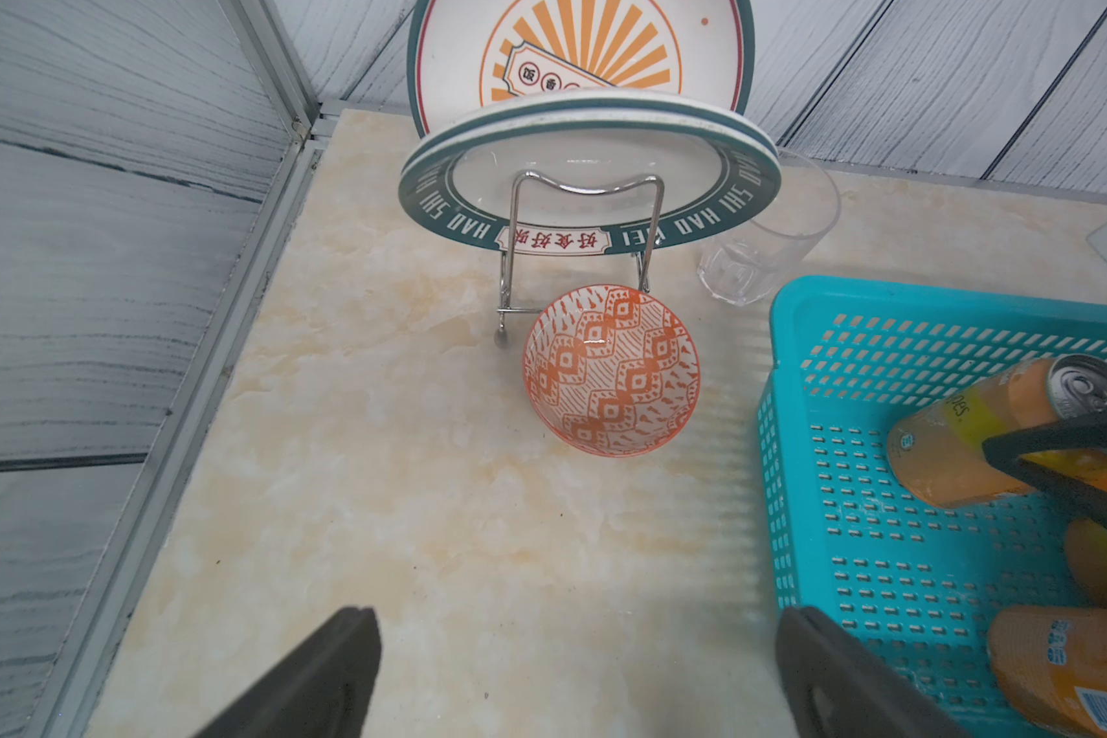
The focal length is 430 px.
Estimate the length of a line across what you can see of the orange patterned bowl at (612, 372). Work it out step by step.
True size ≈ 11.6 cm
Opposite edges: (531, 331), (692, 411)
Size in the image = √((692 − 531)² + (411 − 331)²) = 180 px
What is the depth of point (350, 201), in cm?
38.6
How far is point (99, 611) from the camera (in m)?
0.282
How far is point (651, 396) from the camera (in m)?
0.313
